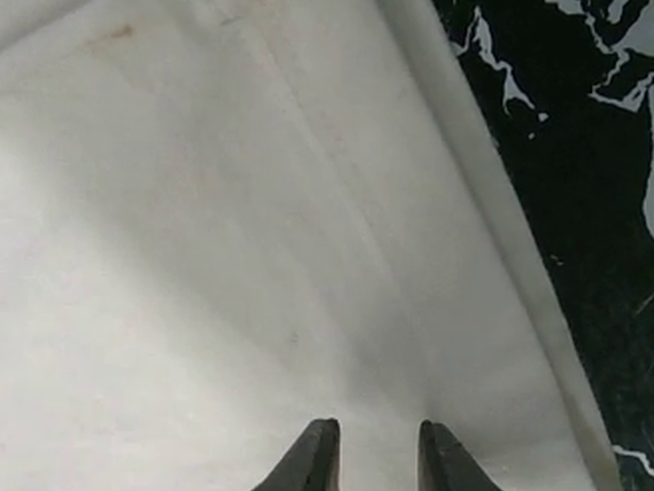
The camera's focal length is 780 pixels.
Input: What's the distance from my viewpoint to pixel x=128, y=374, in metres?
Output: 0.170 metres
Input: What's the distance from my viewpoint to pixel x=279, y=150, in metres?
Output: 0.138 metres
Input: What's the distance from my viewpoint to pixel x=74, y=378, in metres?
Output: 0.174 metres
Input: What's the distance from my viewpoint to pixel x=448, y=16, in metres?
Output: 0.122 metres
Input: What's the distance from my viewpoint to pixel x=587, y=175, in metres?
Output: 0.128 metres
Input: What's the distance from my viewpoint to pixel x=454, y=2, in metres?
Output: 0.121 metres
